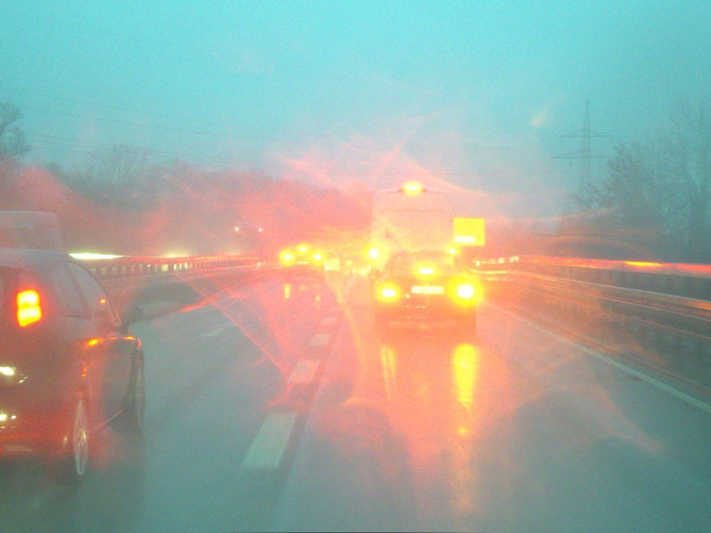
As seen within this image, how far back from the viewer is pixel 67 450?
25.3 feet

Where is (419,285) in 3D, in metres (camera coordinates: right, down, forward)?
(1.02, 0.30, 24.11)

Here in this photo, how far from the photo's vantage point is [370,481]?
969 centimetres

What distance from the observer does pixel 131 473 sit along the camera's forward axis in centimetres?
960

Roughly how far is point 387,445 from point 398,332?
12809mm

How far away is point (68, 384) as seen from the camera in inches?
306

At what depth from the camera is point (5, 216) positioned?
7.81 m

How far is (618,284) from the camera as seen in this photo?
27.5 m

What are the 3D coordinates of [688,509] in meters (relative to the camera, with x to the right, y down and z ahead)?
(1.88, 1.36, 8.64)

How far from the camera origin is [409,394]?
24.0 m

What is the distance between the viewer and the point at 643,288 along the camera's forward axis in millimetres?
24900

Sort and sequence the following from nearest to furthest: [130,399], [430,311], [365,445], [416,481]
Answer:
[416,481] → [130,399] → [365,445] → [430,311]

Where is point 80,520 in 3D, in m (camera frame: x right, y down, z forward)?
(-1.43, 1.31, 7.90)

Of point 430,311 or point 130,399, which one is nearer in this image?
point 130,399

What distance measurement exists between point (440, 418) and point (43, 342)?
657 inches

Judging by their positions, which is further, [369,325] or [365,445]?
[369,325]

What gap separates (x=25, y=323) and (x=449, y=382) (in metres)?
16.5

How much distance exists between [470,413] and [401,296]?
7.10ft

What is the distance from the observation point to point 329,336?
2429 centimetres

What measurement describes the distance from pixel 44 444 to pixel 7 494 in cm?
30

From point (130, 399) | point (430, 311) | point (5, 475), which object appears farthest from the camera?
point (430, 311)

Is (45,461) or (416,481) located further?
(416,481)

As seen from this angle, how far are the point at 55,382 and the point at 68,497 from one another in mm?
603
